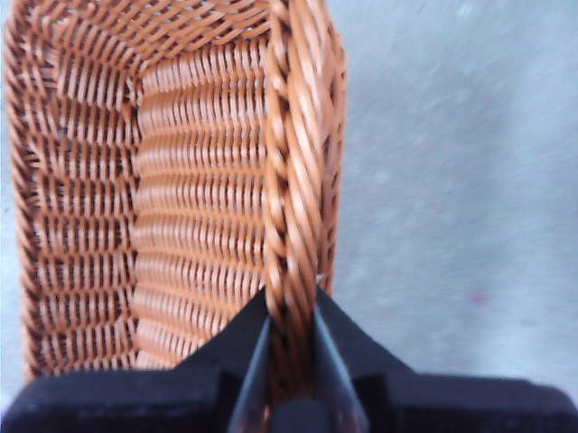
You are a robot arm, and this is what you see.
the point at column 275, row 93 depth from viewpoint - 11.4 centimetres.
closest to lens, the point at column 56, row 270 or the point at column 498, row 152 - The point at column 56, row 270.
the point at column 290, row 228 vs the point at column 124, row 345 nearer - The point at column 290, row 228.
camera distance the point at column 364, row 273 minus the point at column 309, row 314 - 23.1 centimetres.
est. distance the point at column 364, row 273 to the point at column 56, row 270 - 22.3 centimetres.
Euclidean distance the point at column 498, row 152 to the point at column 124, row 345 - 32.2 centimetres.
